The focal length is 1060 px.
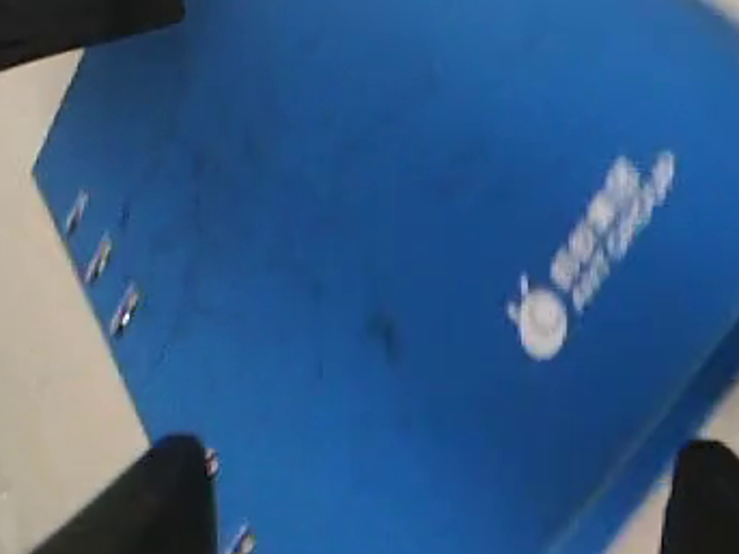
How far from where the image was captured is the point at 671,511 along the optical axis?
11.7cm

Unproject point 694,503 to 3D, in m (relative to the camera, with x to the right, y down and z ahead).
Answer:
(0.033, 0.023, 0.107)

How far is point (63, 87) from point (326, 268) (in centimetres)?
18.6

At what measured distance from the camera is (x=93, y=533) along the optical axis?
0.311 feet

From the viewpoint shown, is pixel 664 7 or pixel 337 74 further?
pixel 337 74

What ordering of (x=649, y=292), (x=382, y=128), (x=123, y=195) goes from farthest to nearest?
(x=123, y=195) → (x=382, y=128) → (x=649, y=292)

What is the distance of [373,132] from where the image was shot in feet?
0.606

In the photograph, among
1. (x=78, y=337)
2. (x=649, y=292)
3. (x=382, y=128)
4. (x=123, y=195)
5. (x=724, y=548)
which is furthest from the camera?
(x=78, y=337)

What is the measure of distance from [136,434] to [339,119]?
14.5 centimetres

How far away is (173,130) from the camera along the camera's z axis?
0.241 m

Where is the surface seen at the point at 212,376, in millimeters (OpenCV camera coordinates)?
(-32, 20, 225)

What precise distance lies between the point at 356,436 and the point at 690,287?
74 mm

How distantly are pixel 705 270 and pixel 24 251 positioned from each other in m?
0.294

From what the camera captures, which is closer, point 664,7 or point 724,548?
point 724,548

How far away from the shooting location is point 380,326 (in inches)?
7.16

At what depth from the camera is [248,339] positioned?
0.214m

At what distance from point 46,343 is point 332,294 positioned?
0.198 meters

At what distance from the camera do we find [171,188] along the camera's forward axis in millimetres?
241

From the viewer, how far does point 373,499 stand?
0.183m

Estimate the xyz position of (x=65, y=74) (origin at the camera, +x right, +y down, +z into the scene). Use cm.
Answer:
(-9.6, -6.5, 34.4)

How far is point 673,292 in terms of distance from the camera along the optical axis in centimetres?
13.5

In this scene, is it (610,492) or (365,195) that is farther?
(365,195)

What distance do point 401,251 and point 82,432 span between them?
192 mm
